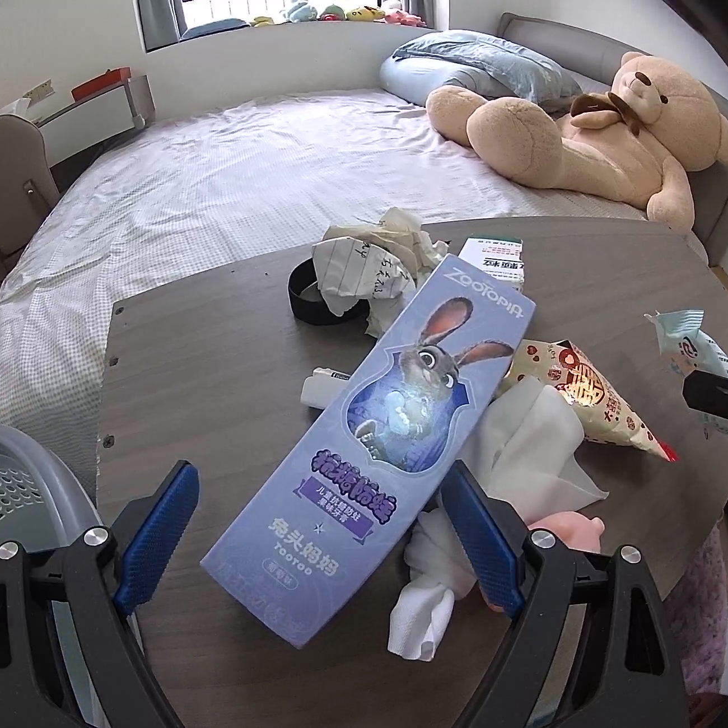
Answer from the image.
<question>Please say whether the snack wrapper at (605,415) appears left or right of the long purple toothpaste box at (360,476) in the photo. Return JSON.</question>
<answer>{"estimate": "right"}</answer>
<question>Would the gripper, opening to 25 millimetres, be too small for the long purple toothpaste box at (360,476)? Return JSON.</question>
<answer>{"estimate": true}</answer>
